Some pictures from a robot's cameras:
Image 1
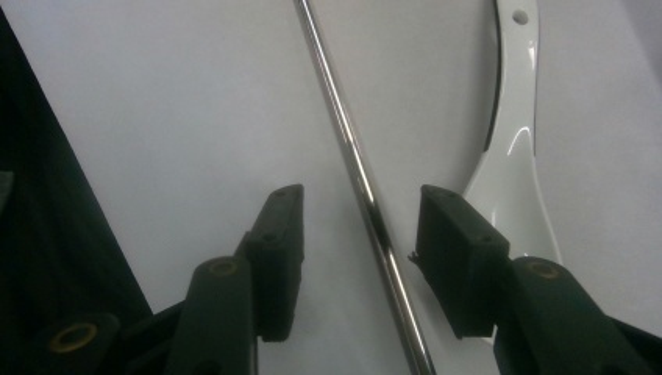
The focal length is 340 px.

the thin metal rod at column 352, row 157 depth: 0.129 meters
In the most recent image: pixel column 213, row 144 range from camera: 0.126 meters
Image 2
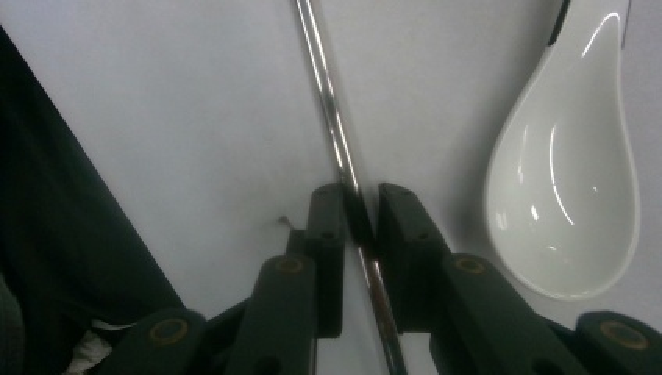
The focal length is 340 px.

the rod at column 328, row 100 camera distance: 0.103 meters
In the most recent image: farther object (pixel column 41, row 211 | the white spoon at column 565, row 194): pixel column 41, row 211
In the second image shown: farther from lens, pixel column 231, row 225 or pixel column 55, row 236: pixel column 55, row 236
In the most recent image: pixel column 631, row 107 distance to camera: 0.102 meters
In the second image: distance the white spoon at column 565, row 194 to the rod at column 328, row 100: 0.072 meters
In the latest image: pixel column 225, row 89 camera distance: 0.102 meters
